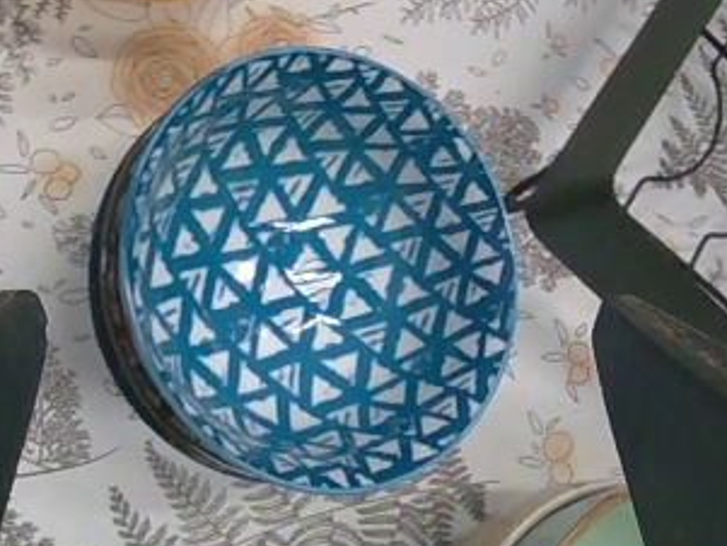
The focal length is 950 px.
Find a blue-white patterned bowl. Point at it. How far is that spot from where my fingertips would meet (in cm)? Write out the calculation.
Where the fingertips would meet: at (317, 316), depth ≈ 14.9 cm
Blue-white patterned bowl: at (315, 288), depth ≈ 29.5 cm
Forward = object depth − fingertip depth = 29.5 − 14.9 = 14.6 cm
Right of the fingertips ≈ -0.2 cm
Down from the fingertips ≈ 0.9 cm
Straight-line distance = √(forward² + right² + down²) = √(14.6² + (-0.2)² + 0.9²) = 14.6 cm
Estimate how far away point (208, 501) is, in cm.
31.1
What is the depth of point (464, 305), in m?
0.280
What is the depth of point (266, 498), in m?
0.318
